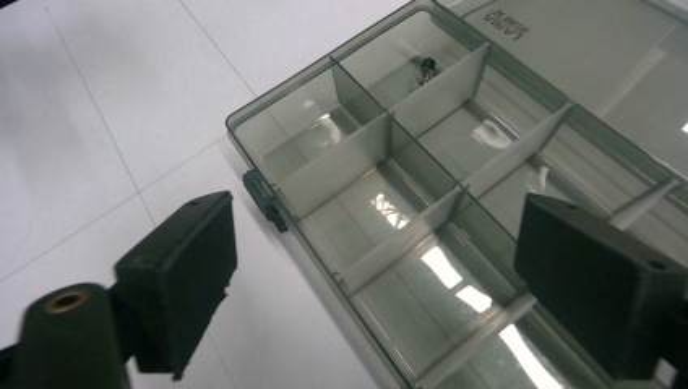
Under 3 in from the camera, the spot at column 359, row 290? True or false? False
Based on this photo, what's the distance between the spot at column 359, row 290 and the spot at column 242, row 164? About 4 in
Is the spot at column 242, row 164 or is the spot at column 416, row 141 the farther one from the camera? The spot at column 242, row 164
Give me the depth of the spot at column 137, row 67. About 10 in
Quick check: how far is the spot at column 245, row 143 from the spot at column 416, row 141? About 4 in
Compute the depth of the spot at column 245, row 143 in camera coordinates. About 7 in
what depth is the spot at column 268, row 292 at About 7 in
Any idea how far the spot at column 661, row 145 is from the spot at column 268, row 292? About 9 in
